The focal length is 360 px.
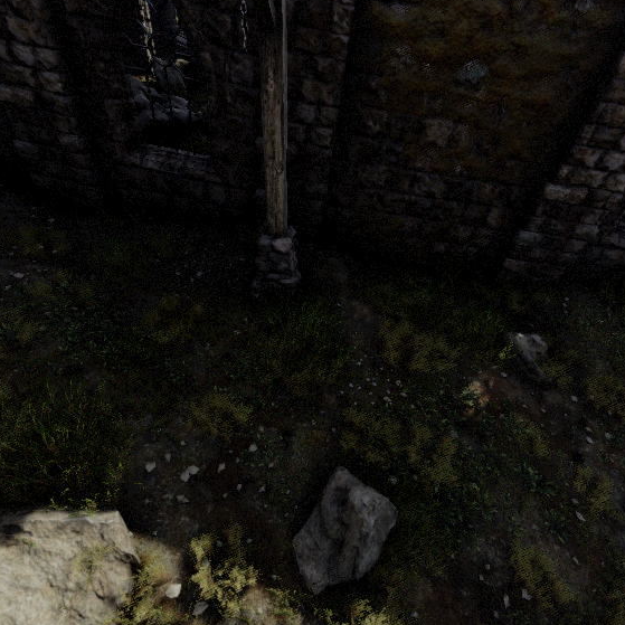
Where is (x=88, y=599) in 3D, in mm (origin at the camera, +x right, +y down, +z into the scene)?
(-1808, 2325, 2981)

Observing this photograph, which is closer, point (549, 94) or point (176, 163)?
point (549, 94)

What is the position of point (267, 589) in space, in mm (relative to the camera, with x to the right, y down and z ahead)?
(-425, 2651, 3488)

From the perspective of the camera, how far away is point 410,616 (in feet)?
11.9

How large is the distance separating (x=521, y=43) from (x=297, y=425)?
260 inches

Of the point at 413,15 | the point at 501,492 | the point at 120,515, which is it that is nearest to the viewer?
the point at 120,515

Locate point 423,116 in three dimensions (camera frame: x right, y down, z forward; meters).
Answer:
(1.93, -3.41, 6.12)

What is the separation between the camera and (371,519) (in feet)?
12.9

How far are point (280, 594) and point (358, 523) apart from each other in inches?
39.9

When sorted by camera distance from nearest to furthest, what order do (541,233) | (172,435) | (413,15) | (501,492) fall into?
(172,435) < (501,492) < (413,15) < (541,233)

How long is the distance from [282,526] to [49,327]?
162 inches

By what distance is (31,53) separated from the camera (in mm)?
5828

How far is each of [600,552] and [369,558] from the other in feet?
10.8

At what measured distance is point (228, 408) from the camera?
498 centimetres

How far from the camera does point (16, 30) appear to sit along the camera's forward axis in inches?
222

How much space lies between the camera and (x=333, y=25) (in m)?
5.15

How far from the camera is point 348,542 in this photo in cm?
393

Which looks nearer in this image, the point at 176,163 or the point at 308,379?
the point at 308,379

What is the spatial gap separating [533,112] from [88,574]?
27.4ft

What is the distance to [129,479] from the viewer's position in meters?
3.90

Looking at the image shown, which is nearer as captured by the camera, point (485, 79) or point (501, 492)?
point (501, 492)

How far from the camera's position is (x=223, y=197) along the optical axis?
7556 mm

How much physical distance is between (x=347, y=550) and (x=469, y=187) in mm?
6402
